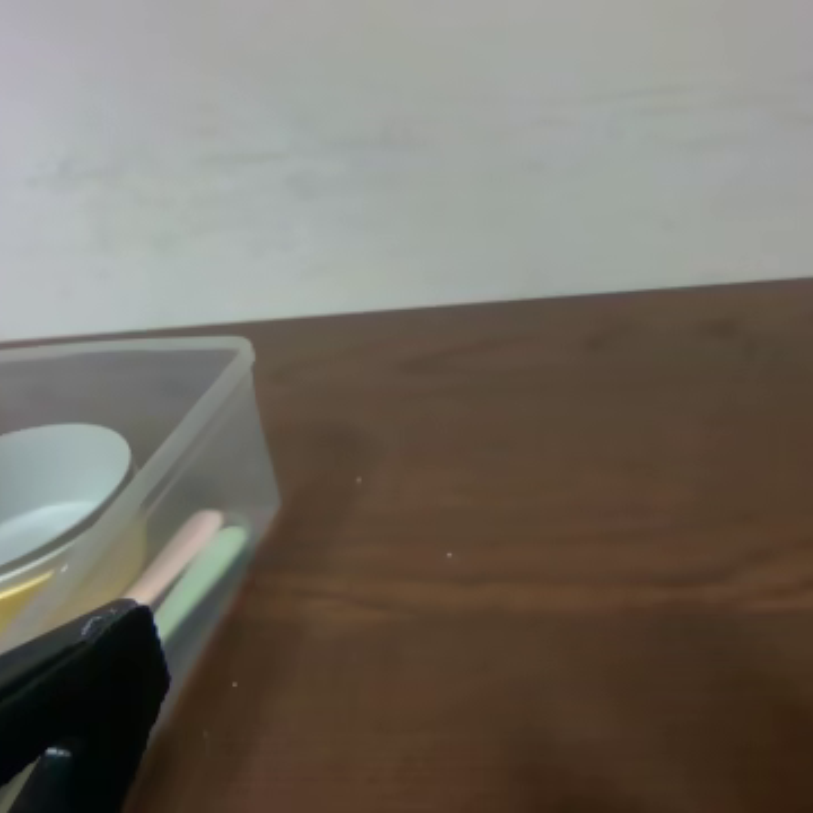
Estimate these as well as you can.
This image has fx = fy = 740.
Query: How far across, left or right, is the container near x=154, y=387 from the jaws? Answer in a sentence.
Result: Lining my fingers up with the container near x=154, y=387 takes a sideways move of 18.6 centimetres left.
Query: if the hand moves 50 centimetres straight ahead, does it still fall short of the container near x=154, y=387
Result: No
